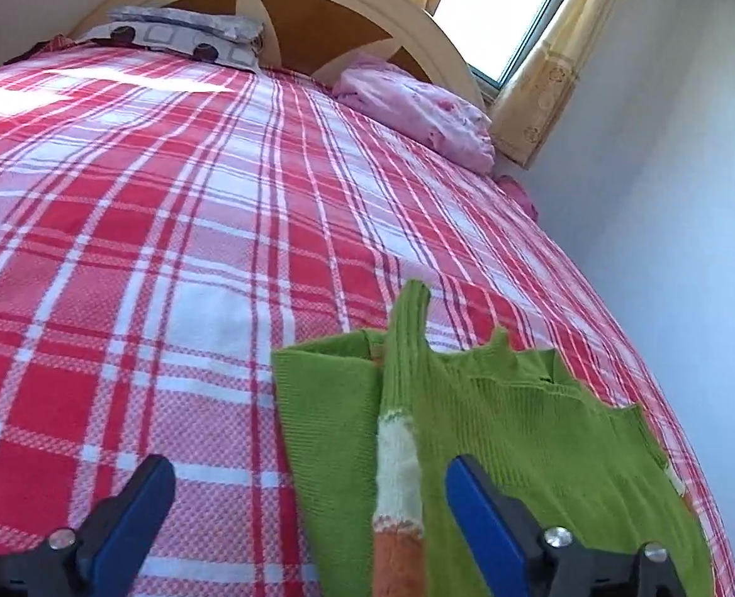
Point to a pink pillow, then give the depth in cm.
415,107, 112.6 cm
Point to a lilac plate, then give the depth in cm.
not visible
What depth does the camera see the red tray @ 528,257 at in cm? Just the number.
no red tray visible
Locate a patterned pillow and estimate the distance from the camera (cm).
181,38, 87.6 cm
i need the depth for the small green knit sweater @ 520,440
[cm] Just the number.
21.3
